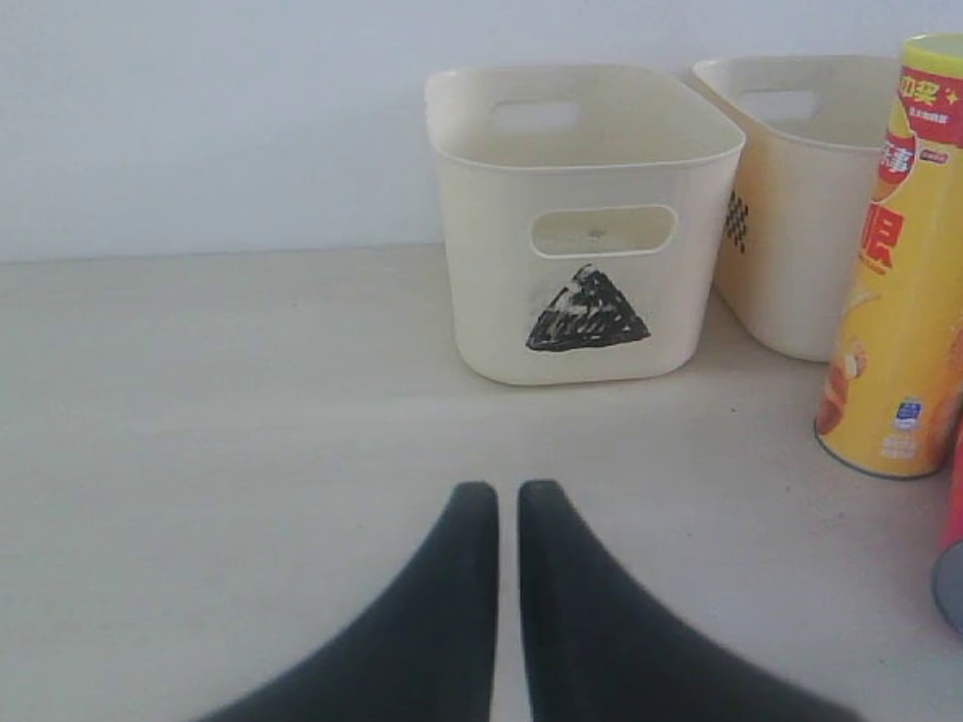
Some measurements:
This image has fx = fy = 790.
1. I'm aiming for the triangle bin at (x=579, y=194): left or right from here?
right
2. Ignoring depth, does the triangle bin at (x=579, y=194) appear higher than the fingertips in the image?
yes
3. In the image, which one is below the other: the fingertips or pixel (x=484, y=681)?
pixel (x=484, y=681)
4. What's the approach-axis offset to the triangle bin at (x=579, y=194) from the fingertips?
31.0 cm
